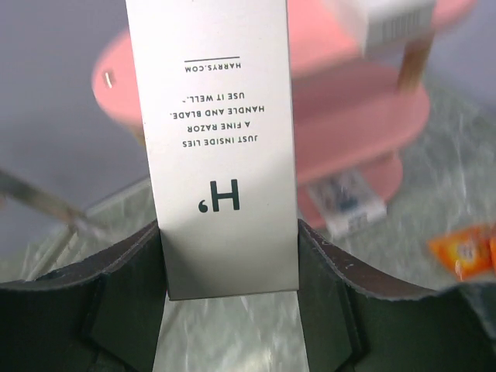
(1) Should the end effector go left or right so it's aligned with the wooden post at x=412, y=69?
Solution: Right.
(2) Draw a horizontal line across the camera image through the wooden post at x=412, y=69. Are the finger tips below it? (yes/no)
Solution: Yes.
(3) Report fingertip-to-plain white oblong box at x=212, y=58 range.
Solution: 3.0 in.
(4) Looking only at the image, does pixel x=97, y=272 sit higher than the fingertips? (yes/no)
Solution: No.
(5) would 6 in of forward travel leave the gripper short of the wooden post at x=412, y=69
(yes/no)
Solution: Yes.
